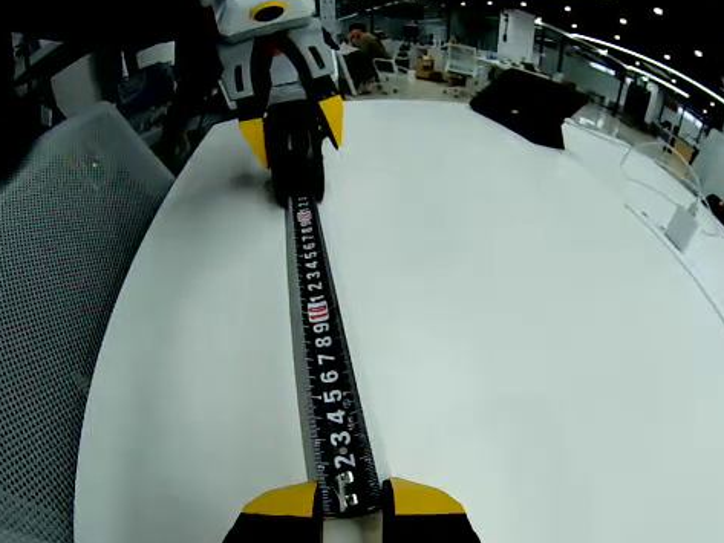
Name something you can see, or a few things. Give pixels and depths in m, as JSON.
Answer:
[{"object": "blade", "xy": [319, 349], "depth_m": 0.153}, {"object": "case", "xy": [296, 150], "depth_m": 0.253}]

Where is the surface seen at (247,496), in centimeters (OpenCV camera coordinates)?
(-4.9, 9.4, 10.7)

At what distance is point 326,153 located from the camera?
36.7 cm

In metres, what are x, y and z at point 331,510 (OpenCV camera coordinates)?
(-0.011, 0.086, 0.094)

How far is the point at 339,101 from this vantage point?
0.259 meters

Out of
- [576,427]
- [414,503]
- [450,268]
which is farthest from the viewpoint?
[450,268]

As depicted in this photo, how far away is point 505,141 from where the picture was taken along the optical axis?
0.441 meters

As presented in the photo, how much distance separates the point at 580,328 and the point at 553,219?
0.137m

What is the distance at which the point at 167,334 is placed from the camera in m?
0.172

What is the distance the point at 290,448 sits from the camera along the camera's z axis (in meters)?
0.125

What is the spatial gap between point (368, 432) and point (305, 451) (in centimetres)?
3.0

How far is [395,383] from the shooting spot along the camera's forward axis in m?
0.151

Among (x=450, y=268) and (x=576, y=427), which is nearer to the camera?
(x=576, y=427)

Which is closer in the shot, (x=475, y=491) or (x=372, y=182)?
(x=475, y=491)

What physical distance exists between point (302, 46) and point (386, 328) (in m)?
0.251

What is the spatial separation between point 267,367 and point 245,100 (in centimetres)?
23.3

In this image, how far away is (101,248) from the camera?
0.752 ft

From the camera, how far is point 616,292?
203 mm
